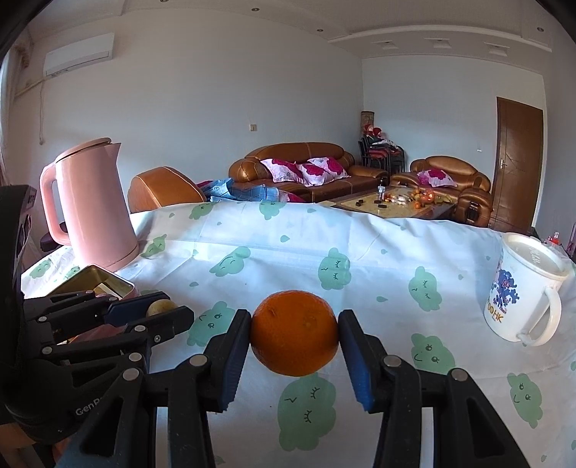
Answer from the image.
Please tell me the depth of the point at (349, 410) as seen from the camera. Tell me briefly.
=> 12.9 cm or so.
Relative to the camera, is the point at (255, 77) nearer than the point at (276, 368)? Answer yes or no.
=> no
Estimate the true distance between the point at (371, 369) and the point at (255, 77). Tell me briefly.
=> Somewhere around 326.8 cm.
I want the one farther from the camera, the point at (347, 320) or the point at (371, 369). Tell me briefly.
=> The point at (347, 320).
